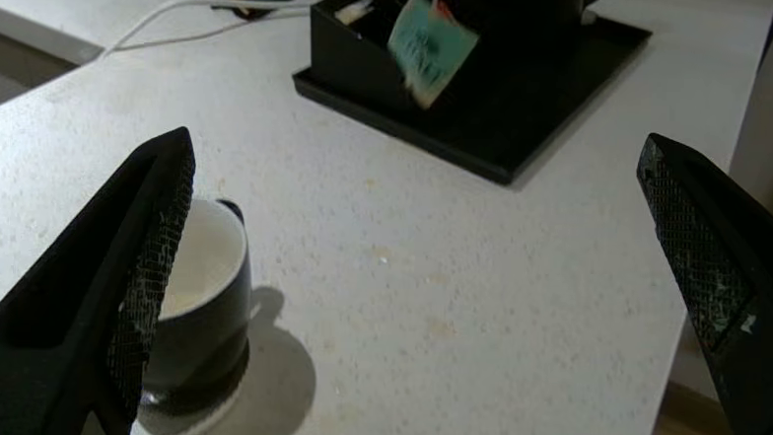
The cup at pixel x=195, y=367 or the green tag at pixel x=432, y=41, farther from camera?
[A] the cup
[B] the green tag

[B] the green tag

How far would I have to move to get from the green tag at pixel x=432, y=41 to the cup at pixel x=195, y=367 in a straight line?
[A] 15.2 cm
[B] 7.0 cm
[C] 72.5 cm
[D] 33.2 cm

[D] 33.2 cm

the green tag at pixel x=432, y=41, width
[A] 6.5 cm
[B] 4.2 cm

[A] 6.5 cm

